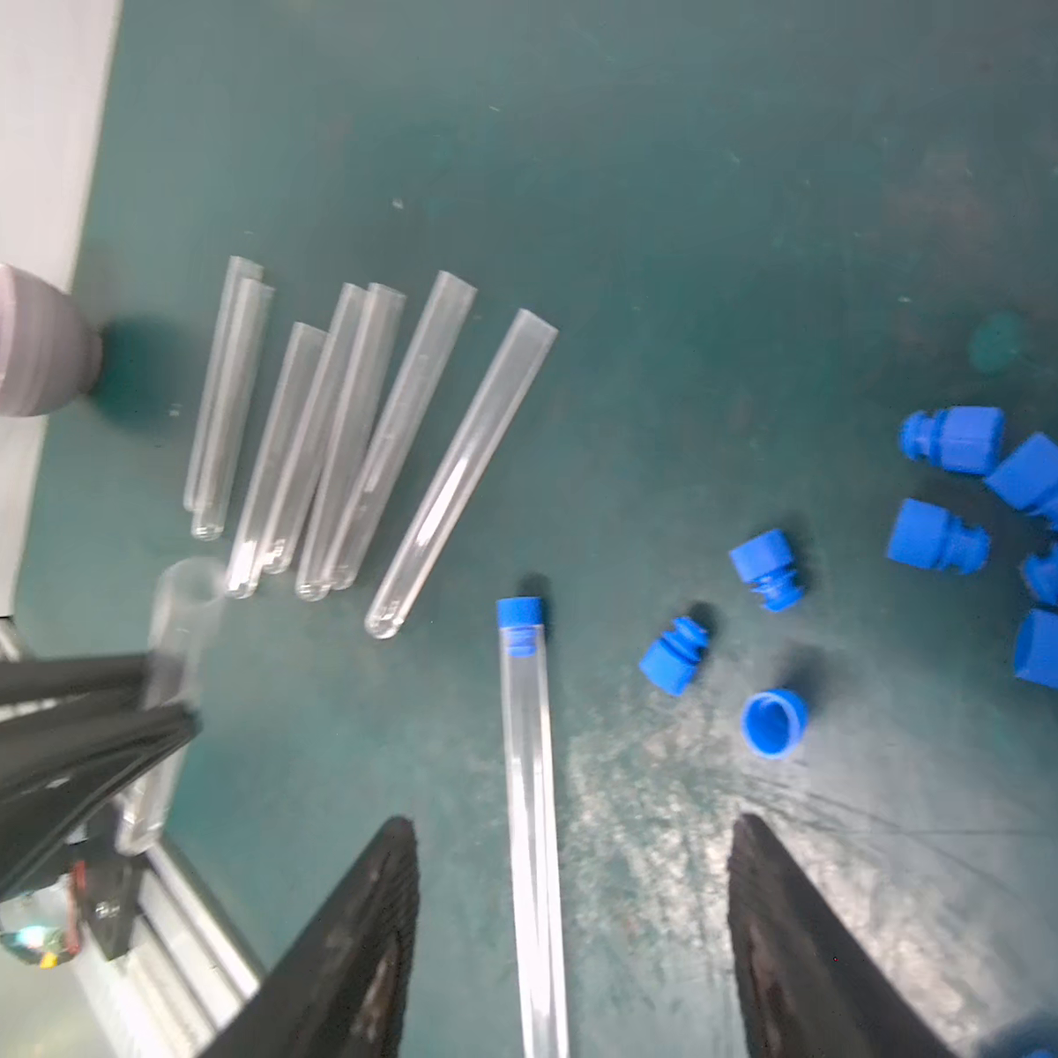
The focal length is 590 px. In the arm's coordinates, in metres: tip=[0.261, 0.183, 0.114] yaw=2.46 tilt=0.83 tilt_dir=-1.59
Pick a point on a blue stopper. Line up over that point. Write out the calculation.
Blue stopper: pixel (933, 541)
Spot straight below the gripper: (746, 751)
Offset right in the picture ≈ 0.050 m
Offset up in the picture ≈ 0.054 m
Picture right, in the arm's axes = (cos(yaw), sin(yaw)) = (cos(2.46), sin(2.46)) = (-0.777, 0.630)
Picture up, in the arm's axes = (-sin(yaw), cos(yaw)) = (-0.630, -0.777)
Move = offset right * picture right + offset up * picture up = 0.050 * (-0.777, 0.630) + 0.054 * (-0.630, -0.777) = (-0.073, -0.010) m
Target = tip + move = (0.261, 0.183) + (-0.073, -0.010) = (0.188, 0.173) m
Distance to move = sqrt((-0.073)^2 + (-0.010)^2) = 0.074 m
Lined up before the move (within 0.02 m)? 0.074 >= 0.02, so no
